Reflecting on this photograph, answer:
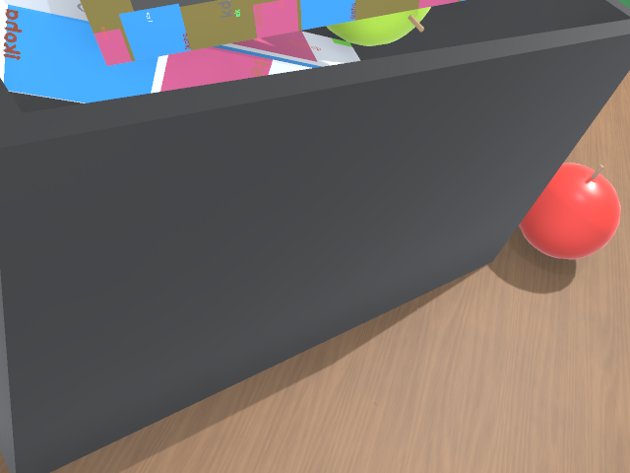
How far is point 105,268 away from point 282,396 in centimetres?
14.9

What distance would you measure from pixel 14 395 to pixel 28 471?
59 millimetres

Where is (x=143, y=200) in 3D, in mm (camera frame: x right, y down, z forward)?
(-46, -10, 176)

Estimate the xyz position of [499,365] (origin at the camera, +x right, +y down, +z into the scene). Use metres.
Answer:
(0.103, 0.072, 0.366)

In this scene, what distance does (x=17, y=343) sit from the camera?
0.187 meters

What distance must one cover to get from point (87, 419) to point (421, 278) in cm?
19.2

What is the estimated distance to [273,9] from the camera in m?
0.262

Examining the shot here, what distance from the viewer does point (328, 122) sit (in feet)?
0.661

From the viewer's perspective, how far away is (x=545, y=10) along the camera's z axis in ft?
1.117

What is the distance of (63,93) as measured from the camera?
0.282m

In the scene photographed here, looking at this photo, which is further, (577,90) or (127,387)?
(577,90)

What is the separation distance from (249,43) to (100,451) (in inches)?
7.47

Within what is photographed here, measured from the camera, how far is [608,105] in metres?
0.638

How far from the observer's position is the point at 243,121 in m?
0.177

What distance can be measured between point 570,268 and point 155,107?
1.177 ft

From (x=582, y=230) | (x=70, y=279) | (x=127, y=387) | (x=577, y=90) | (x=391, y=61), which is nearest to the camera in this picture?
(x=70, y=279)

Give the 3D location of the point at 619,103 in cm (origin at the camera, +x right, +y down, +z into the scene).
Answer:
(30.2, -13.1, 64.8)

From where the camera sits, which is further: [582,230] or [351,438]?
[582,230]

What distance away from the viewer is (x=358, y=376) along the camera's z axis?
1.092ft

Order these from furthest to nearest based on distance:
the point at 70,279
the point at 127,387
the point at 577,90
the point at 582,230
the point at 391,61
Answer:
the point at 582,230
the point at 577,90
the point at 127,387
the point at 391,61
the point at 70,279

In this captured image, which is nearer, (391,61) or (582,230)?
(391,61)

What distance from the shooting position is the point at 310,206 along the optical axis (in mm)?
232

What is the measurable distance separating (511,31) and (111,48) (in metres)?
0.217
